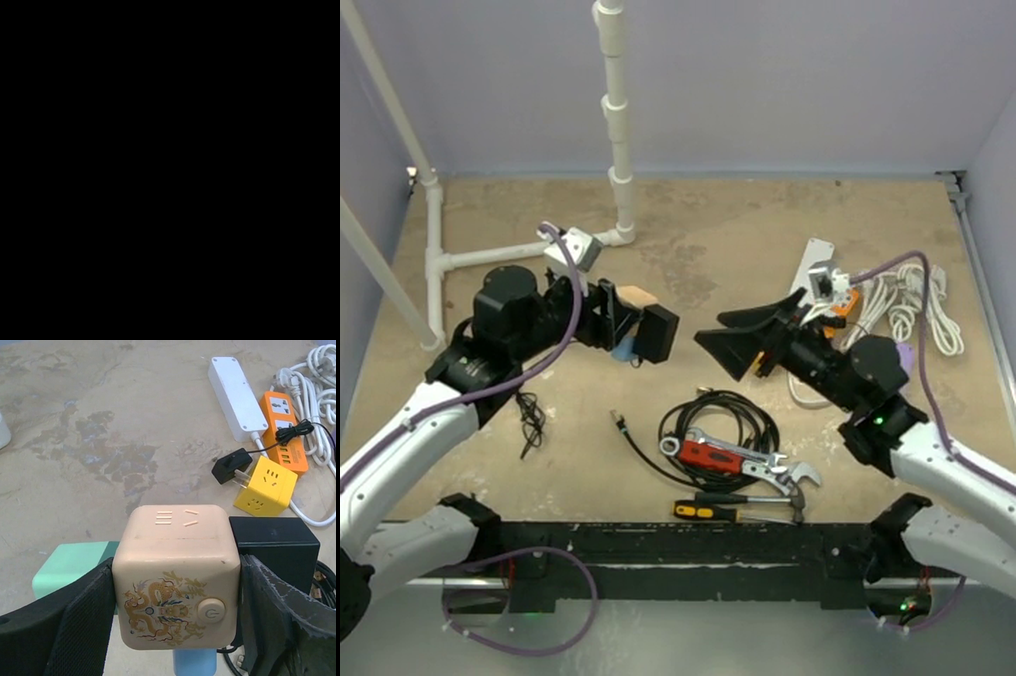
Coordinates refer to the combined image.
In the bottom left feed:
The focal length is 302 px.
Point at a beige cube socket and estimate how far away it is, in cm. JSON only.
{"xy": [176, 575], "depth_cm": 12.8}
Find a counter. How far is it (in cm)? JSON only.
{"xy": [72, 445], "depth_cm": 40.9}
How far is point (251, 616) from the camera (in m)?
0.127
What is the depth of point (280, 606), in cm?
8.9
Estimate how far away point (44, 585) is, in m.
0.148
